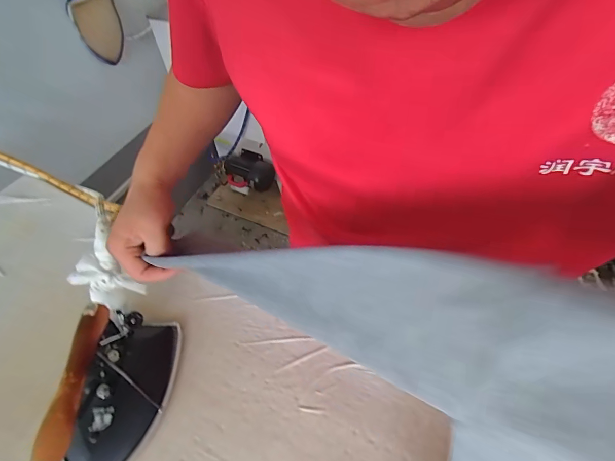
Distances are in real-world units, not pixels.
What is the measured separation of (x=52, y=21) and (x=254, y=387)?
131.5 cm

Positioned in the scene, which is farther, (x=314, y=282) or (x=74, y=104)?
(x=74, y=104)

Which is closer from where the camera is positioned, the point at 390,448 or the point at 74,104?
the point at 390,448

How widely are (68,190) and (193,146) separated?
35.3 centimetres

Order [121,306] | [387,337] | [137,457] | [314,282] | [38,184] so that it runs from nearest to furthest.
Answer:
[387,337] < [314,282] < [137,457] < [121,306] < [38,184]

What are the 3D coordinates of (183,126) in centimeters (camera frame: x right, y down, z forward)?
(-15.5, -13.0, 44.0)

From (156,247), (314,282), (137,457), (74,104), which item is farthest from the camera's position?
(74,104)

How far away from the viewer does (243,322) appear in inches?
20.57

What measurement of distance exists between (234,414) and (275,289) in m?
0.236

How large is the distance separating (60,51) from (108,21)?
0.226 m

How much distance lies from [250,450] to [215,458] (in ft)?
0.141

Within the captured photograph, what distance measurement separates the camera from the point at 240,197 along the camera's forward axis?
1.548 meters

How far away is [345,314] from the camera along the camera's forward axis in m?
0.268

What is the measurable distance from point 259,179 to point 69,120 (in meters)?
0.636

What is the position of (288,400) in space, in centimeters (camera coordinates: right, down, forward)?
(-2.5, 22.3, 46.0)

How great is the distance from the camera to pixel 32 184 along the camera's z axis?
0.644 m

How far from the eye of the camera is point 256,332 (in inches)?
20.14

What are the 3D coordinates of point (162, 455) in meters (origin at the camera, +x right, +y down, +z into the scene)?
(-0.175, 0.270, 0.422)

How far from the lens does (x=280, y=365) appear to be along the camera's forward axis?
48.1cm

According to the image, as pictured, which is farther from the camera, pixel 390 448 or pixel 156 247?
pixel 390 448

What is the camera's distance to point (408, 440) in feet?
1.380

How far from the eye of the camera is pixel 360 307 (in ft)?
0.847

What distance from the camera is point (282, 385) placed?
467 millimetres
